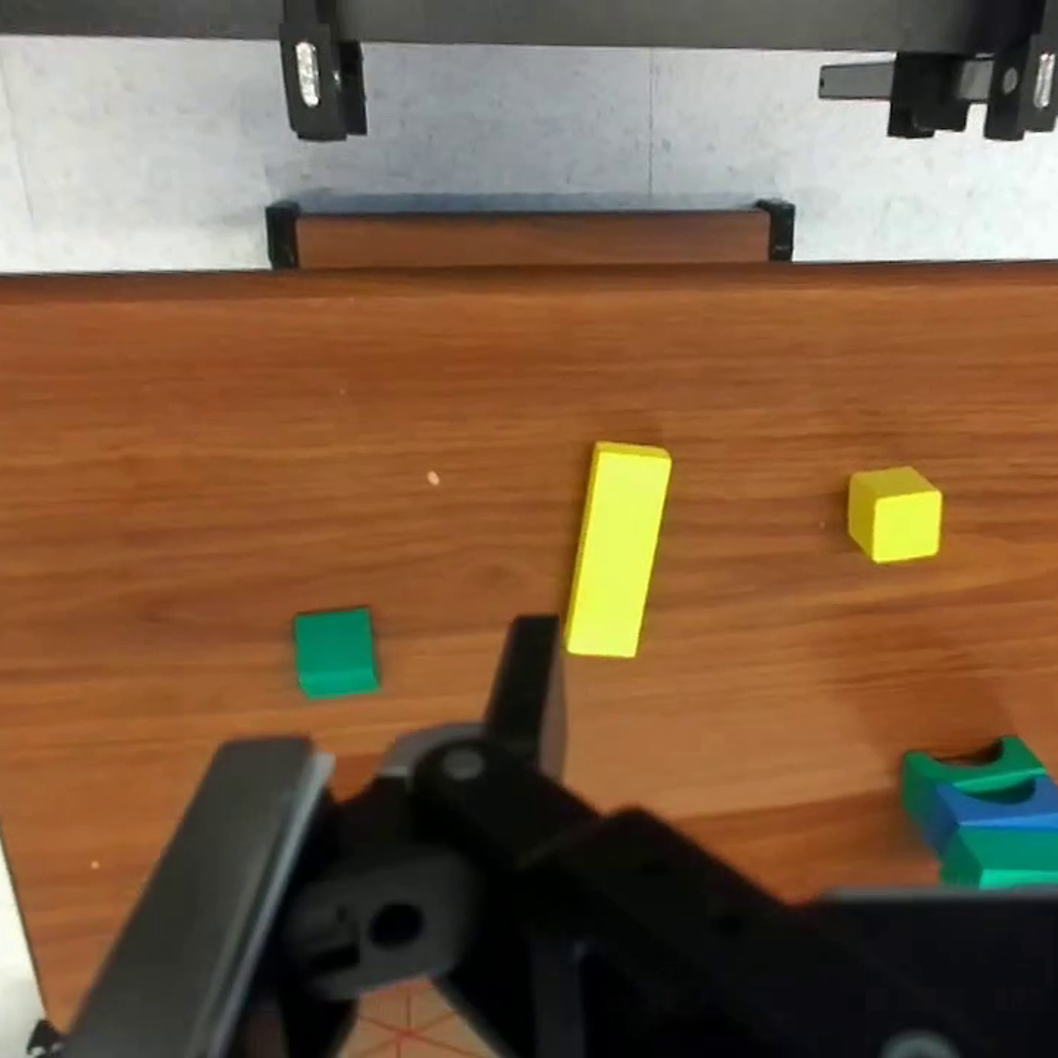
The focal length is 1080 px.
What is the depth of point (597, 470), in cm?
42.6
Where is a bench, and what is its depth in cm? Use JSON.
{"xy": [180, 485], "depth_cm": 41.3}
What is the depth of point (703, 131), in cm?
102.7
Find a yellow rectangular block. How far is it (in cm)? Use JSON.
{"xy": [619, 550], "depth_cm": 43.9}
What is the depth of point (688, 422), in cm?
44.1
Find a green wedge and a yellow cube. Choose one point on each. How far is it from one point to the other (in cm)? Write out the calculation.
Green wedge: pixel (1021, 858), depth ≈ 45.5 cm
Yellow cube: pixel (898, 517), depth ≈ 42.7 cm
Difference in the image plane ≈ 15.5 cm
Depth difference = 45.5 − 42.7 = 2.8 cm
Straight-line distance = √(difference in the image plane² + depth difference²) = √(15.5² + 2.8²) = 15.8 cm
